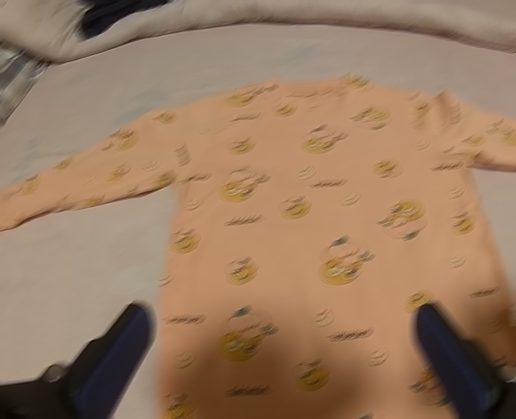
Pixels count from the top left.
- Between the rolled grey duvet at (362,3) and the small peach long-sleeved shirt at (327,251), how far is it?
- 19.2 inches
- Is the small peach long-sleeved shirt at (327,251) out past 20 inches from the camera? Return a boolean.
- False
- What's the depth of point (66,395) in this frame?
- 2.4 inches
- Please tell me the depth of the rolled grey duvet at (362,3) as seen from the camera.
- 18.4 inches
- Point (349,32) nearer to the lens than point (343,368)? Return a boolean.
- False
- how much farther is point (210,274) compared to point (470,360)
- 8.1 inches
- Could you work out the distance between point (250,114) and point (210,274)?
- 7.9 inches
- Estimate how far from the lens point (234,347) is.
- 9.2 inches
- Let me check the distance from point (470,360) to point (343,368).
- 6.6 inches
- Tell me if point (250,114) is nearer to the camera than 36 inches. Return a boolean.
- True
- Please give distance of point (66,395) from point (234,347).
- 7.3 inches
